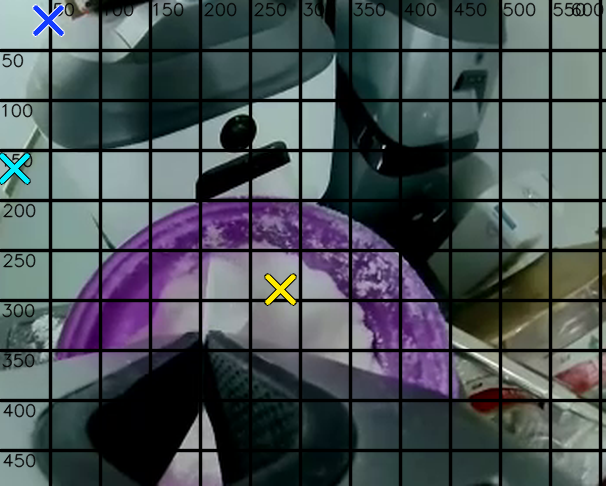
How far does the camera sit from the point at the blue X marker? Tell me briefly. Roughly 65.3 inches from the viewpoint.
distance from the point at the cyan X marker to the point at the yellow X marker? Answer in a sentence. The distance is about 105.8 inches.
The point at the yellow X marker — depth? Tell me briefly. Depth: 6.9 inches.
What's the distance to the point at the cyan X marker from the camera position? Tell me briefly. Roughly 50.4 inches from the viewpoint.
